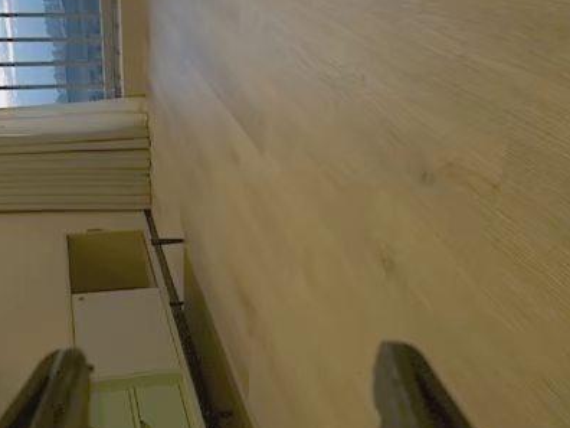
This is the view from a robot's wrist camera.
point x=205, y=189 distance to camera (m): 2.44
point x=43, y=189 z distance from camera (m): 3.74
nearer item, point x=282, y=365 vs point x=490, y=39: point x=490, y=39
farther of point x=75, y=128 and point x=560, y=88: point x=75, y=128
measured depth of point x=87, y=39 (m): 3.79
